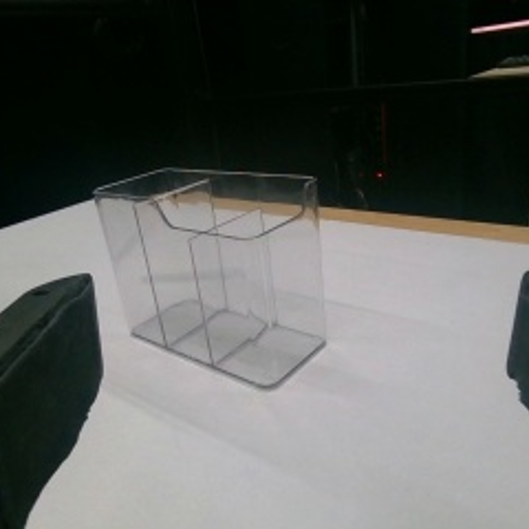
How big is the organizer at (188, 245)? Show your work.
True size ≈ 12.6 cm
Edges: (204, 169), (217, 370)
Size in pixels = √((217 - 204)² + (370 - 169)²) = 201 px
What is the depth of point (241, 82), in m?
1.713
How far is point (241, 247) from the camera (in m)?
0.224
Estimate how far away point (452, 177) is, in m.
1.716
